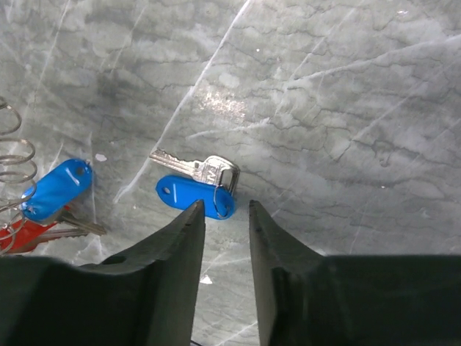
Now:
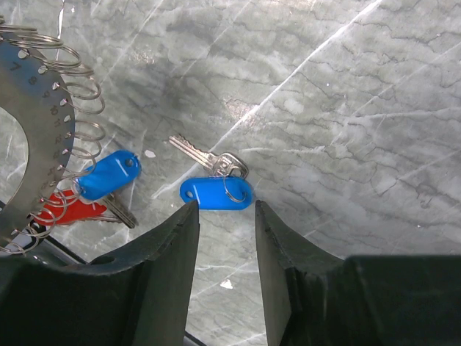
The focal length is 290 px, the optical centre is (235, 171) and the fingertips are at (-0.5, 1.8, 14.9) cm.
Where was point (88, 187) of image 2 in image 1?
[38, 207]
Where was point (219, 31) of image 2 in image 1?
[137, 13]
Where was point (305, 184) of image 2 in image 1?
[258, 162]
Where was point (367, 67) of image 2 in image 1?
[294, 22]
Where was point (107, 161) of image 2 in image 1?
[56, 174]
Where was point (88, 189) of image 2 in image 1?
[38, 208]
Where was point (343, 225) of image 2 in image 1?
[307, 199]
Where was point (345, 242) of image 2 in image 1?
[312, 216]
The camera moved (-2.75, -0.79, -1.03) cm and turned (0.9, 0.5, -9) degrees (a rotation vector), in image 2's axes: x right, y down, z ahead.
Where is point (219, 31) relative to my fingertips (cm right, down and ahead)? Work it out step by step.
Match in image 1: (137, 13)
Lens distortion: small
Without the rotation = (137, 13) rotated by (-0.9, -0.5, 9) degrees = (161, 5)
Parallax in x = 161 - 219 = -58 px
Pixels from centre = 161 - 235 = -74 px
Depth = (focal length * move right - pixels from centre * move ahead) / parallax = (290 * (-2.75) - (-74) * (-1.03)) / (-58) = (-797.5 - 76.22) / (-58) = -873.72 / (-58) = 15.1 cm
Right of the camera = (x - centre x) * depth / focal length = (219 - 235) * 15.1 / 290 = -0.8 cm
Down from the camera = (y - centre y) * depth / focal length = (31 - 171) * 15.1 / 290 = -7.3 cm
From the fingertips = (right, down, depth) - fingertips = (-0.8, -7.3, 15.1) - (-0.5, 1.8, 14.9) = (-0.3, -9.1, 0.2) cm
Between the fingers? no
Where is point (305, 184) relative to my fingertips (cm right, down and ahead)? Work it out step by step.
Match in image 1: (258, 162)
Lens distortion: small
Without the rotation = (258, 162) rotated by (-0.9, -0.5, 9) degrees = (256, 170)
Parallax in x = 256 - 305 = -49 px
Pixels from centre = 256 - 235 = 21 px
Depth = (focal length * move right - pixels from centre * move ahead) / parallax = (290 * (-2.75) - 21 * (-1.03)) / (-49) = (-797.5 - (-21.63)) / (-49) = -775.87 / (-49) = 15.8 cm
Right of the camera = (x - centre x) * depth / focal length = (305 - 235) * 15.8 / 290 = 3.8 cm
Down from the camera = (y - centre y) * depth / focal length = (184 - 171) * 15.8 / 290 = 0.7 cm
From the fingertips = (right, down, depth) - fingertips = (3.8, 0.7, 15.8) - (-0.5, 1.8, 14.9) = (4.3, -1.1, 0.9) cm
Between the fingers? maybe
